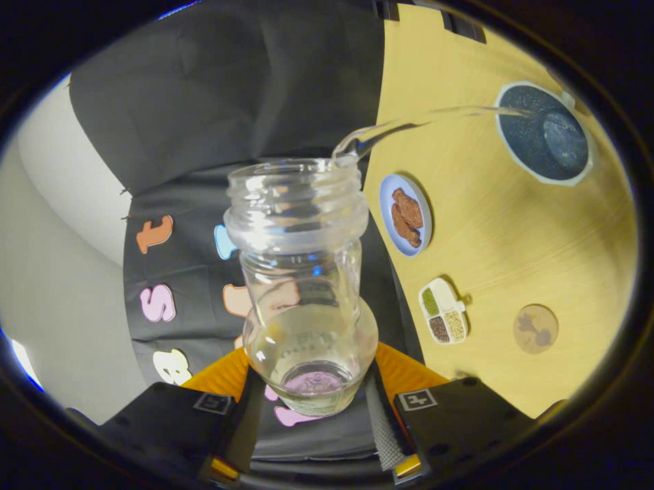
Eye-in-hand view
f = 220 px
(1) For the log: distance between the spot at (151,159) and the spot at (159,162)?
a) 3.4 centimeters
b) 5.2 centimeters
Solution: b
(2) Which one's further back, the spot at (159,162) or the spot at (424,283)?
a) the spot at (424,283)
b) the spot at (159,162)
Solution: b
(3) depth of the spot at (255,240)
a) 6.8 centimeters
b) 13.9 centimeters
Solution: a
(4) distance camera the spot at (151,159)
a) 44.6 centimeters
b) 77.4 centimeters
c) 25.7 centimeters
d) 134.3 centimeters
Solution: b
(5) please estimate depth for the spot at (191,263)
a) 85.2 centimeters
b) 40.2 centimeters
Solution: a
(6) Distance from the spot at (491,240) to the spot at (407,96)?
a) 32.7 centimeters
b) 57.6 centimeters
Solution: a
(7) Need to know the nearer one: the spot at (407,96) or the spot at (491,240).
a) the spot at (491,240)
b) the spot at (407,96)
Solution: a
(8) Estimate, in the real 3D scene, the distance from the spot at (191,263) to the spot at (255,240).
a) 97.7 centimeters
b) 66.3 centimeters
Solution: a
